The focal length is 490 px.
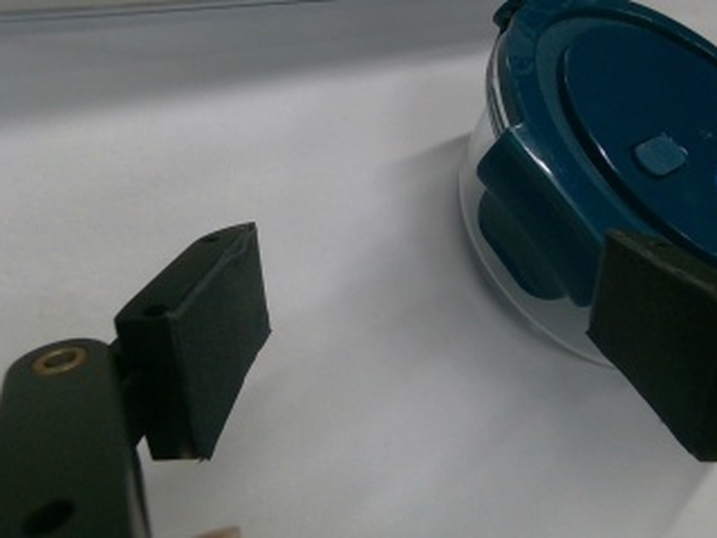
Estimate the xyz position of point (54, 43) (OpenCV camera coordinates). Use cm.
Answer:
(-10.7, -8.0, 17.8)

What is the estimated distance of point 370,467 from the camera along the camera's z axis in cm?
13.7

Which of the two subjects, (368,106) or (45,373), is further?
(368,106)

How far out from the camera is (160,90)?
182mm

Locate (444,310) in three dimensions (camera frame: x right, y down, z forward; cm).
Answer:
(3.1, 1.5, 17.1)

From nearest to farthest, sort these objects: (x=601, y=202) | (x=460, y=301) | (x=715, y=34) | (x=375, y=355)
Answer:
(x=601, y=202)
(x=375, y=355)
(x=460, y=301)
(x=715, y=34)

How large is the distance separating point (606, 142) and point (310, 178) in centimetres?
10.2

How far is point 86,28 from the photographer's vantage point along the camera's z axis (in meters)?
0.19

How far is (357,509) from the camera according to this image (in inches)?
5.12

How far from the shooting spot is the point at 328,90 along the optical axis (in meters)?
0.21

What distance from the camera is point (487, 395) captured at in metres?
0.16

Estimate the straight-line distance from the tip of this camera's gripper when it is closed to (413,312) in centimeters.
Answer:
5.6

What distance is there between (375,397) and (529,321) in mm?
71

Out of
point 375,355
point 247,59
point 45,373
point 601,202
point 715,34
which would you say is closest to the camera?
point 45,373

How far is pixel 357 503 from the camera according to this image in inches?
5.15

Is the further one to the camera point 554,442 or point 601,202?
point 554,442

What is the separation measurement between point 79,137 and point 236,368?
4.54 inches

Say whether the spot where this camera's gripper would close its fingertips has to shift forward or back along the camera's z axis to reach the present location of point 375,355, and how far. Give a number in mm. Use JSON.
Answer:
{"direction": "forward", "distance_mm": 43}

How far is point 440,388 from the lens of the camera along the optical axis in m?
0.15

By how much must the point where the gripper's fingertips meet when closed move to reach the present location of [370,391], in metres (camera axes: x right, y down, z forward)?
(-0.015, 0.031, 0.037)

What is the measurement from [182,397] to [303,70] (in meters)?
0.17

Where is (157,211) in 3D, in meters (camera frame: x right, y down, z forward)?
(-0.063, -0.018, 0.157)

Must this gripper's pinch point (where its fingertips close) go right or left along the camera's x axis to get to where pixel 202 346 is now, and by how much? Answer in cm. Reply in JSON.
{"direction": "left", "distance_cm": 4.4}

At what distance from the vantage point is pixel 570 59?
5.68 inches

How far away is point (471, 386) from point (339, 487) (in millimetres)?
54

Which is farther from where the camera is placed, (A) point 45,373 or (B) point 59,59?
(B) point 59,59

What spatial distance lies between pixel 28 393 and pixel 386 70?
0.21 metres
